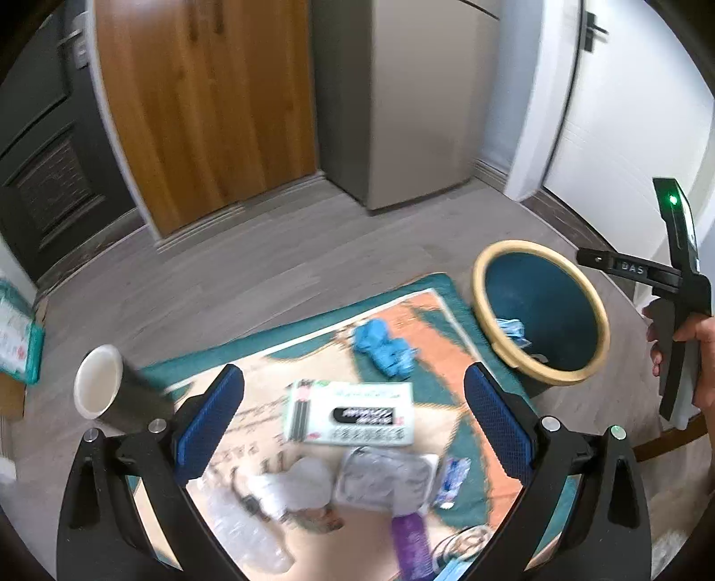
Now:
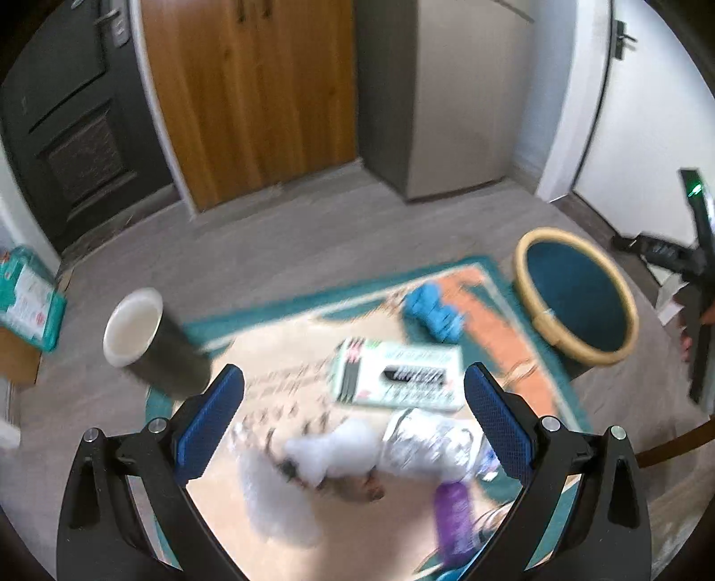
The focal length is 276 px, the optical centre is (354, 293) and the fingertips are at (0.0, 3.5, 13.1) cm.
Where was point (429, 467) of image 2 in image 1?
[384, 500]
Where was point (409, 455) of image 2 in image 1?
[363, 489]
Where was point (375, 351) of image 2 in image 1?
[324, 391]
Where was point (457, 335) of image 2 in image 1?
[407, 370]
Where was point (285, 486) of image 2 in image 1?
[251, 519]
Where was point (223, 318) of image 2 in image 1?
[182, 359]
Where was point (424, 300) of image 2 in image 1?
[371, 336]
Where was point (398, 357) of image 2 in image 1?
[347, 396]
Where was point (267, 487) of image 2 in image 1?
[234, 520]
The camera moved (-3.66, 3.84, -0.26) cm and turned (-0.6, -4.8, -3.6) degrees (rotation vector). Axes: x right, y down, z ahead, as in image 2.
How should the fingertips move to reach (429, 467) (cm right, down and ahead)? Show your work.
Same point in image 1: (384, 500)
Lens distortion: too large to triangulate
Depth by eye ≈ 21.3 cm
Right of the camera ≈ 7.1 cm
Down from the camera ≈ 16.3 cm
From the fingertips = (right, down, depth) - fingertips = (7.1, 16.3, 21.3) - (0.0, 3.5, 13.1) = (7.1, 12.8, 8.2) cm
Between the fingers? no
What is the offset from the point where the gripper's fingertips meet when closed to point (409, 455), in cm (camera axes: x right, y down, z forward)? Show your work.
Same point in image 1: (363, 489)
Lens distortion: too large to triangulate
Depth by eye ≈ 22.3 cm
Right of the camera ≈ 5.2 cm
Down from the camera ≈ 15.2 cm
From the fingertips = (right, down, depth) - fingertips = (5.2, 15.2, 22.3) - (0.0, 3.5, 13.1) = (5.2, 11.7, 9.2) cm
Between the fingers? no
